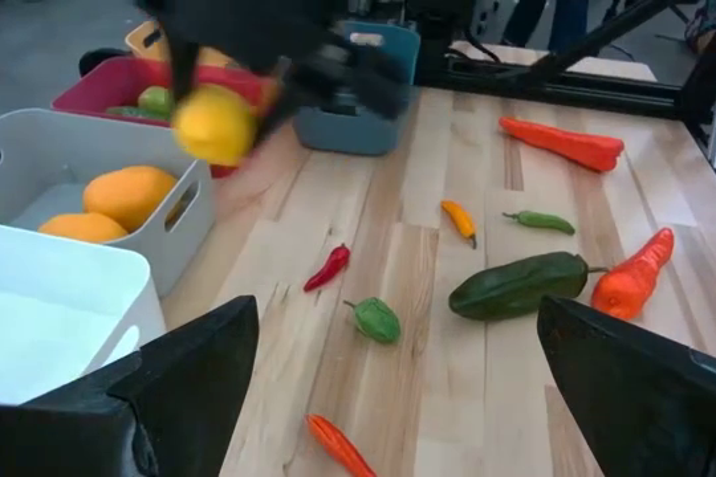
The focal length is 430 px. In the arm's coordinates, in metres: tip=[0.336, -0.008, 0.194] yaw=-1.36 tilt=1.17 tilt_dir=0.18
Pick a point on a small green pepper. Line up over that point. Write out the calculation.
Small green pepper: pixel (377, 319)
Where the gripper would land: below the picture
Gap right in the picture ≈ 0.014 m
Gap up in the picture ≈ 0.128 m
Picture right, in the arm's axes = (cos(yaw), sin(yaw)) = (cos(-1.36), sin(-1.36)) = (0.209, -0.978)
Picture up, in the arm's axes = (-sin(yaw), cos(yaw)) = (0.978, 0.209)
Move = gap right * picture right + gap up * picture up = 0.014 * (0.209, -0.978) + 0.128 * (0.978, 0.209) = (0.128, 0.013) m
Target = tip + move = (0.336, -0.008) + (0.128, 0.013) = (0.464, 0.005) m
Length of the move = sqrt(0.128^2 + 0.013^2) = 0.129 m
Lined up already (within 0.02 m)? 0.129 >= 0.02, so no
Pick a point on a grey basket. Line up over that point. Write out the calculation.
Grey basket: pixel (178, 247)
Where the gripper would land: below the picture
Gap right in the picture ≈ -0.149 m
Gap up in the picture ≈ 0.187 m
Picture right, in the arm's axes = (cos(yaw), sin(yaw)) = (cos(-1.36), sin(-1.36)) = (0.209, -0.978)
Picture up, in the arm's axes = (-sin(yaw), cos(yaw)) = (0.978, 0.209)
Move = gap right * picture right + gap up * picture up = -0.149 * (0.209, -0.978) + 0.187 * (0.978, 0.209) = (0.152, 0.185) m
Target = tip + move = (0.336, -0.008) + (0.152, 0.185) = (0.488, 0.177) m
Length of the move = sqrt(0.152^2 + 0.185^2) = 0.239 m
Lined up already (within 0.02 m)? 0.239 >= 0.02, so no
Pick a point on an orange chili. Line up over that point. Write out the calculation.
Orange chili: pixel (460, 220)
Where the gripper would land: below the picture
Gap right in the picture ≈ 0.099 m
Gap up in the picture ≈ 0.251 m
Picture right, in the arm's axes = (cos(yaw), sin(yaw)) = (cos(-1.36), sin(-1.36)) = (0.209, -0.978)
Picture up, in the arm's axes = (-sin(yaw), cos(yaw)) = (0.978, 0.209)
Move = gap right * picture right + gap up * picture up = 0.099 * (0.209, -0.978) + 0.251 * (0.978, 0.209) = (0.266, -0.044) m
Target = tip + move = (0.336, -0.008) + (0.266, -0.044) = (0.602, -0.052) m
Length of the move = sqrt(0.266^2 + (-0.044)^2) = 0.270 m
Lined up already (within 0.02 m)? 0.270 >= 0.02, so no
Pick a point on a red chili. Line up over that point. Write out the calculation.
Red chili: pixel (328, 266)
Where the gripper would land: below the picture
Gap right in the picture ≈ -0.025 m
Gap up in the picture ≈ 0.188 m
Picture right, in the arm's axes = (cos(yaw), sin(yaw)) = (cos(-1.36), sin(-1.36)) = (0.209, -0.978)
Picture up, in the arm's axes = (-sin(yaw), cos(yaw)) = (0.978, 0.209)
Move = gap right * picture right + gap up * picture up = -0.025 * (0.209, -0.978) + 0.188 * (0.978, 0.209) = (0.179, 0.064) m
Target = tip + move = (0.336, -0.008) + (0.179, 0.064) = (0.515, 0.056) m
Length of the move = sqrt(0.179^2 + 0.064^2) = 0.190 m
Lined up already (within 0.02 m)? 0.190 >= 0.02, so no
